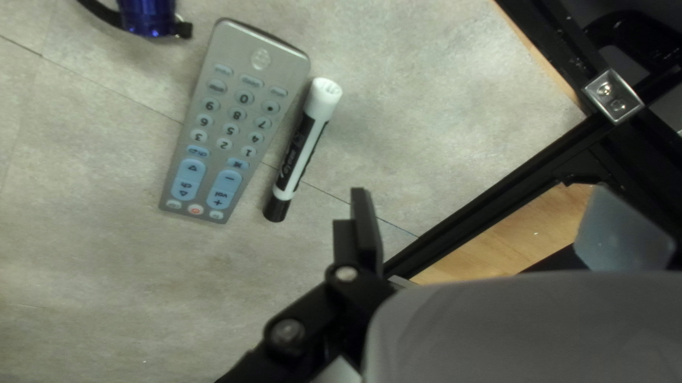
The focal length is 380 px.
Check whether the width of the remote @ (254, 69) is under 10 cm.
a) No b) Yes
b
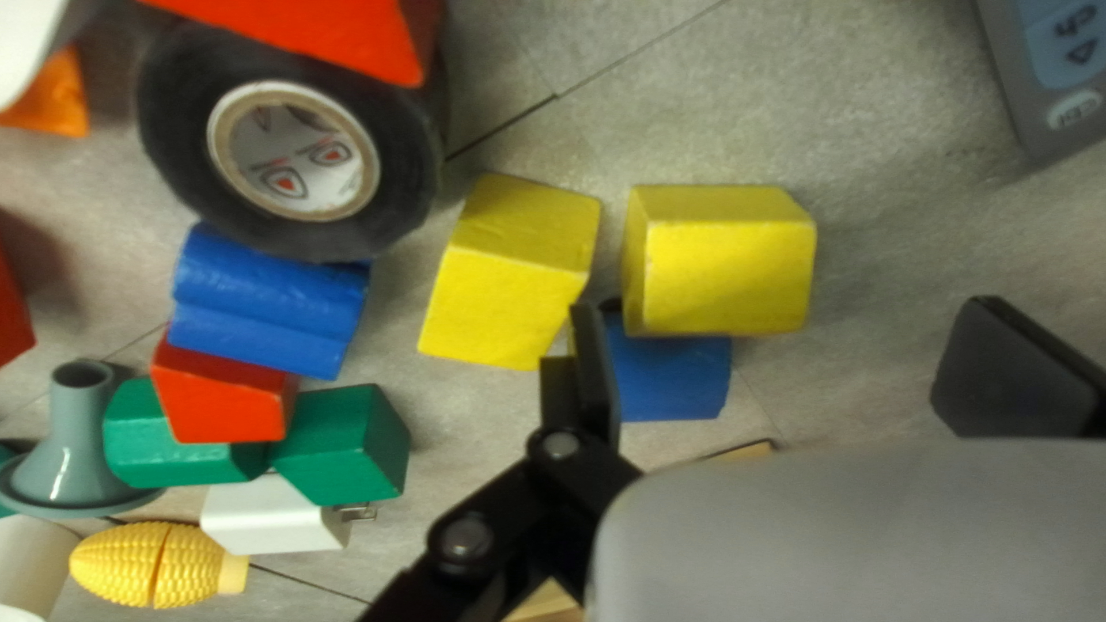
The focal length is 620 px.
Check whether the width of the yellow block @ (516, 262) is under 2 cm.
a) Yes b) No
b
